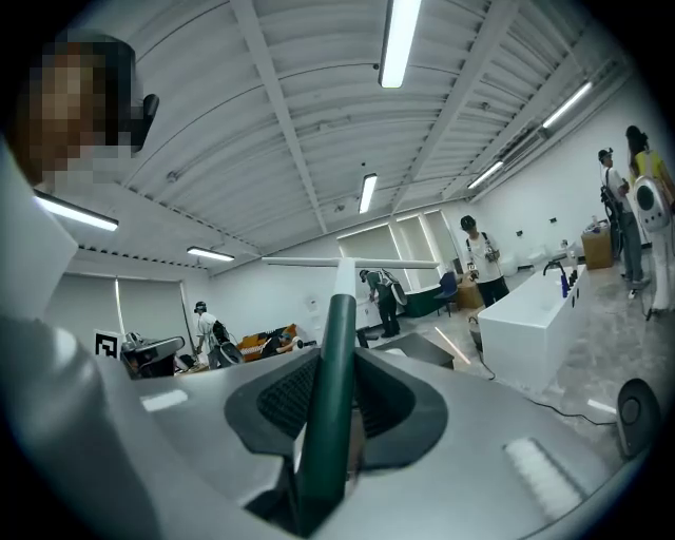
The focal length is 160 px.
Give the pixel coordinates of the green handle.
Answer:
(340, 317)

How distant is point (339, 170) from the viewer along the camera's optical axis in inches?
83.72

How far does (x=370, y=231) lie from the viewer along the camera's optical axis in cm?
430.3

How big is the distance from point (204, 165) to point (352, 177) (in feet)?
6.84

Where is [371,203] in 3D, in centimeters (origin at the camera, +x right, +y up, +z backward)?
(81.4, 155.8, -353.5)

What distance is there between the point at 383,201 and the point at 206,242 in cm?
403.2

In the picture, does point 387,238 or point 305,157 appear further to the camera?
point 387,238

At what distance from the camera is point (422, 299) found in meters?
3.35

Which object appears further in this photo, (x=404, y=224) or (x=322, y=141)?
(x=404, y=224)

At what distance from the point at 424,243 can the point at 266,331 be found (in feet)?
16.68

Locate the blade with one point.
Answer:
(348, 263)

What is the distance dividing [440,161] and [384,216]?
2.03m

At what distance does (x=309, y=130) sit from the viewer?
1329 millimetres

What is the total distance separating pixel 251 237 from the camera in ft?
10.73

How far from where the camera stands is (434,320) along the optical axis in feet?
9.45

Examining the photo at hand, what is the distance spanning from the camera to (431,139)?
1672mm

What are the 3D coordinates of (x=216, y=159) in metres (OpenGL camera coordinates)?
(-1.253, 1.141, -1.225)

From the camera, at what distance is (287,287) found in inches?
160.63

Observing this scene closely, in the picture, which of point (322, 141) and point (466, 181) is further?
point (466, 181)
